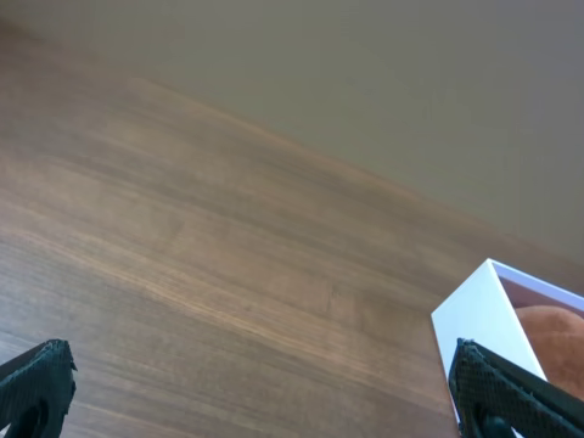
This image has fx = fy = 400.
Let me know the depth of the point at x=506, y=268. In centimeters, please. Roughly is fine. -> 39 centimeters
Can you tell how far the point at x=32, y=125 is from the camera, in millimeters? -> 408 millimeters
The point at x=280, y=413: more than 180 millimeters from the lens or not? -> yes
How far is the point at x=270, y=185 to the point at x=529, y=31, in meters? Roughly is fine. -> 0.38 meters
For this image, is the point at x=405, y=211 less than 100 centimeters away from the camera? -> yes
